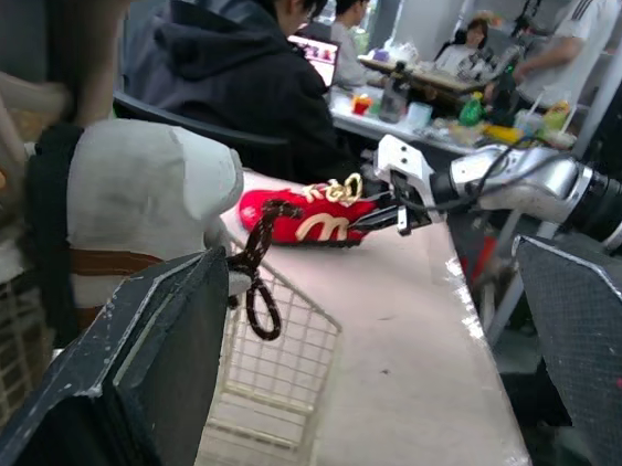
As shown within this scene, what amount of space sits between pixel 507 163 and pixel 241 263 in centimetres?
34.6

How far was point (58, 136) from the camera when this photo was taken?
143 mm

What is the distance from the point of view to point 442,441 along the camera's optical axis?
13.35 inches

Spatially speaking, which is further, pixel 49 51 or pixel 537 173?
pixel 537 173

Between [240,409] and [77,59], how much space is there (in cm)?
25.3

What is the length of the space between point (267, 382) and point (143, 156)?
25.3 centimetres

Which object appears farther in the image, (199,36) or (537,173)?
(199,36)

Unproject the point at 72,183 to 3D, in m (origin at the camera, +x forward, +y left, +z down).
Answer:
(0.142, 0.076, -0.016)

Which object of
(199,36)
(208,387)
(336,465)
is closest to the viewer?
(208,387)

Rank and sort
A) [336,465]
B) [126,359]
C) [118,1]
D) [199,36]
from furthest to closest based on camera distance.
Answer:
1. [199,36]
2. [336,465]
3. [118,1]
4. [126,359]

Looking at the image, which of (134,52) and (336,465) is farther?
(134,52)

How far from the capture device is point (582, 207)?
1.314ft

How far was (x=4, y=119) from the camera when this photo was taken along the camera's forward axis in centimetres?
13.9

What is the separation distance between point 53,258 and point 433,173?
41.4cm

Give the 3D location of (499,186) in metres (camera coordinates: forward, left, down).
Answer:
(0.431, -0.191, -0.048)

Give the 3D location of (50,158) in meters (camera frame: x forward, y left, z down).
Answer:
(0.139, 0.082, -0.024)

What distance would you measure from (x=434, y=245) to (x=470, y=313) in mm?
159

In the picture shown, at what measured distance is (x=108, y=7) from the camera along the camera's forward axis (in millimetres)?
178

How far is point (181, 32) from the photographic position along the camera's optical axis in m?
0.835

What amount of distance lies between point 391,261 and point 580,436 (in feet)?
1.638

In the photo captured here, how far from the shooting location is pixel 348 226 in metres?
0.519

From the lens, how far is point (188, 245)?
0.157 metres

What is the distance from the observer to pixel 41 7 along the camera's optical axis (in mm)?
180
